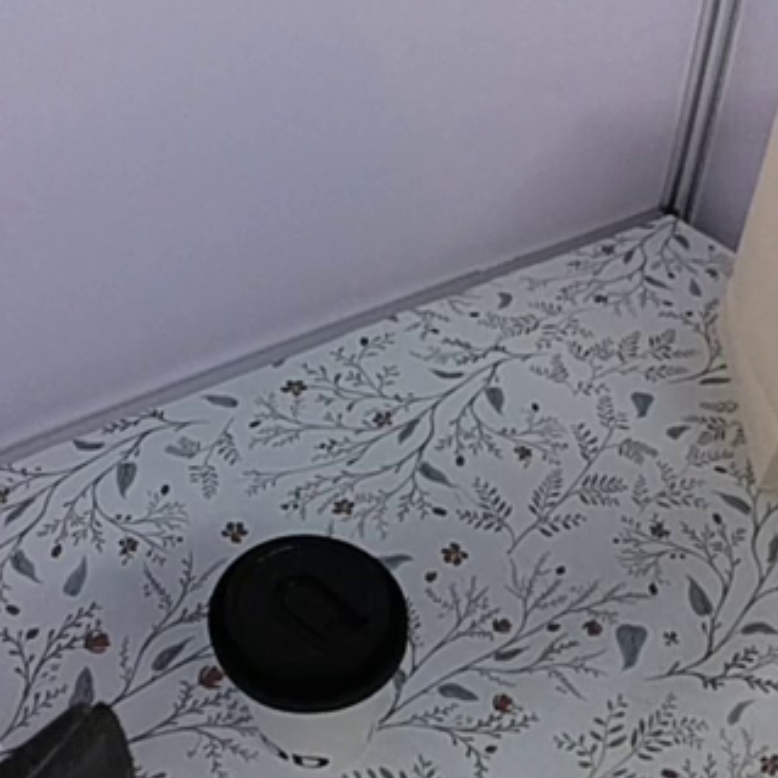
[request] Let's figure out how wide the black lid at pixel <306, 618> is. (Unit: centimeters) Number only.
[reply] 8.4
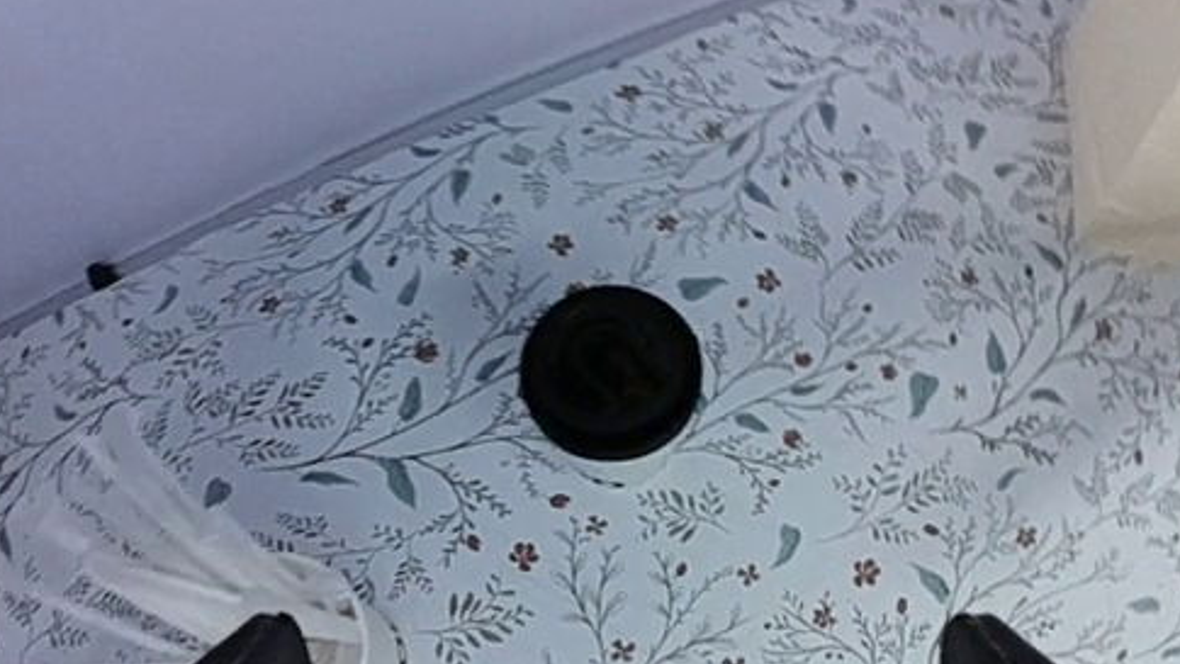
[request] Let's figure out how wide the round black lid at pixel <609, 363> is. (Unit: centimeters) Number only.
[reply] 8.4
